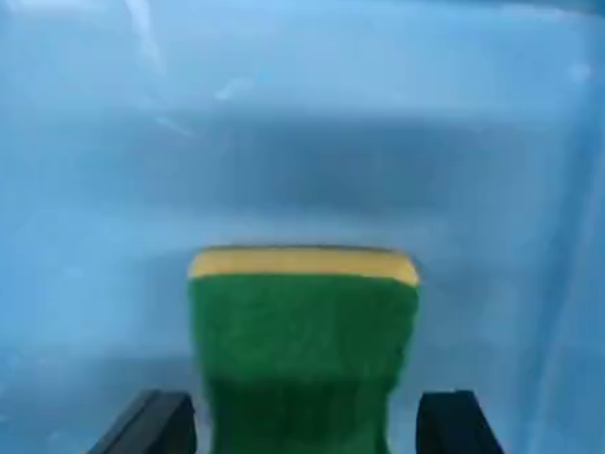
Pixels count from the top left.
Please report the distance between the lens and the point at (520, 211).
about 18 centimeters
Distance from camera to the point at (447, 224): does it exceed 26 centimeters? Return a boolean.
false
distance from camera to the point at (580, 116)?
about 17 centimeters
